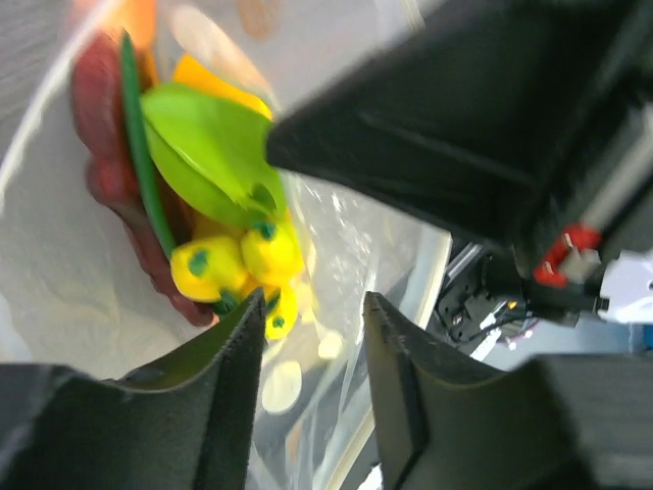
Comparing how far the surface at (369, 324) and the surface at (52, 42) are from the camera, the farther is the surface at (52, 42).
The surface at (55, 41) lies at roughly 285 millimeters from the camera.
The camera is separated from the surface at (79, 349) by 301 millimeters.
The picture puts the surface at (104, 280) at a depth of 307 millimeters.
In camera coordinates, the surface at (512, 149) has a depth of 102 millimeters.
